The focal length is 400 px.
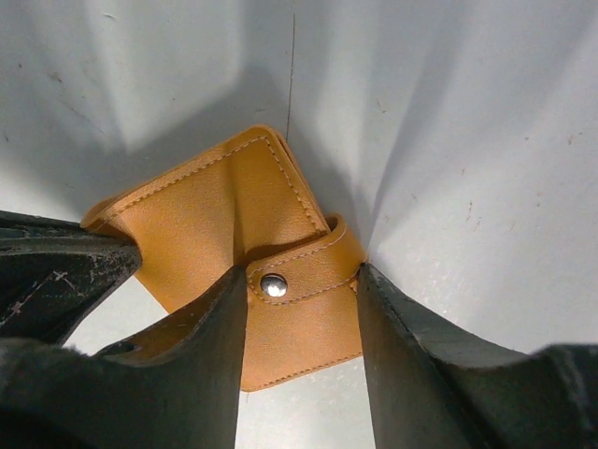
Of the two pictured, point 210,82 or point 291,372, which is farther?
point 291,372

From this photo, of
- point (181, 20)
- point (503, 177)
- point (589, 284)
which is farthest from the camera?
point (589, 284)

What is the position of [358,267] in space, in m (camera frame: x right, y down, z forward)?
(0.021, 0.015, 0.144)

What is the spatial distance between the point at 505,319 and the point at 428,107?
0.11 metres

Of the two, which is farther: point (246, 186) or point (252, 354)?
point (246, 186)

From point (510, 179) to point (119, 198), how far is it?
0.431 feet

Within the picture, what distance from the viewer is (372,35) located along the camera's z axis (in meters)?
0.11

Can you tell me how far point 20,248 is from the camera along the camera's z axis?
10.4 centimetres

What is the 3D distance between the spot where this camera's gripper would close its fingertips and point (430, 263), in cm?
5.0

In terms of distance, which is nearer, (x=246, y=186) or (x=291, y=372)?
(x=246, y=186)

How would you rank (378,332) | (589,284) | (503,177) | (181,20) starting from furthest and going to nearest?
1. (589,284)
2. (503,177)
3. (181,20)
4. (378,332)

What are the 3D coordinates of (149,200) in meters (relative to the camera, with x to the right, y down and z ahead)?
(-0.048, -0.008, 0.131)

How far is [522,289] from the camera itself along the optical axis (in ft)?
0.54

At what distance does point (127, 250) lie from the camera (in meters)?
0.14

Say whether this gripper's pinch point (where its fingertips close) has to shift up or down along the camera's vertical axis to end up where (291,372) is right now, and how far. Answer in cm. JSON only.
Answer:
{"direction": "down", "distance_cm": 4.5}

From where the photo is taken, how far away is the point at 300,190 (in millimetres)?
127

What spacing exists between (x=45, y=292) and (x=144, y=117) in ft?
0.20

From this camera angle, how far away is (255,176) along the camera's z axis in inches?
4.90

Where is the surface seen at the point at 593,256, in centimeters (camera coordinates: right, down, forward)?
(11.4, 1.3, 15.3)

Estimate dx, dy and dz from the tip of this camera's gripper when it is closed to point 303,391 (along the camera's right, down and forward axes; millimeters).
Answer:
(1, 68, 57)

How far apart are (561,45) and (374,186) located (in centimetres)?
6.6

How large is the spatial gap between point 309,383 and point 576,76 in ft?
0.56

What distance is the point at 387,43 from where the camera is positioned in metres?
0.11

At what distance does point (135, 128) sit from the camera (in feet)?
0.42

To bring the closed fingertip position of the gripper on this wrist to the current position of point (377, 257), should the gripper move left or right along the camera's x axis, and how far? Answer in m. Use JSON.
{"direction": "right", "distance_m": 0.029}

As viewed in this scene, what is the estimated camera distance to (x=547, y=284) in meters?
0.16

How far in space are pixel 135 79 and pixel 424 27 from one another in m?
0.08
